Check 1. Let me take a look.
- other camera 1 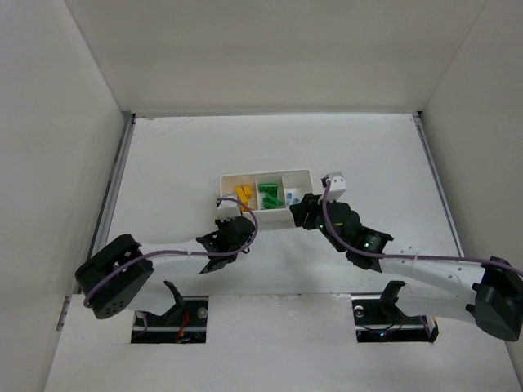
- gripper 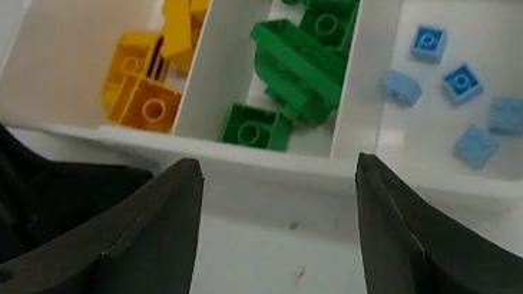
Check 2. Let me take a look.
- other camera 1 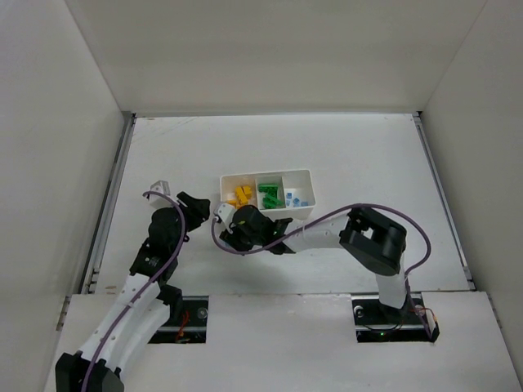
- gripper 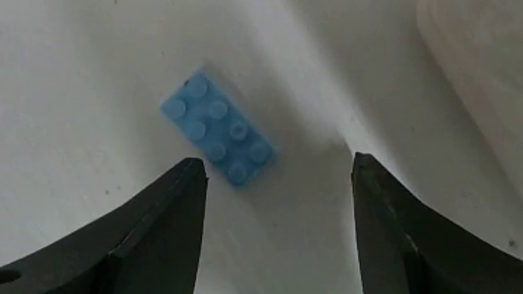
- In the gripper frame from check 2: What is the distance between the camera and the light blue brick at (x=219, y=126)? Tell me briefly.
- About 0.153m.
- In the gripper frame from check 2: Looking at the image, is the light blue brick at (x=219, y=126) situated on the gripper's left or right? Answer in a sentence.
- Pretty sure it's left.
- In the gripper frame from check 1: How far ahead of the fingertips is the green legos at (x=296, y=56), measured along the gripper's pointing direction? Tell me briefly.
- 0.119m from the fingertips.
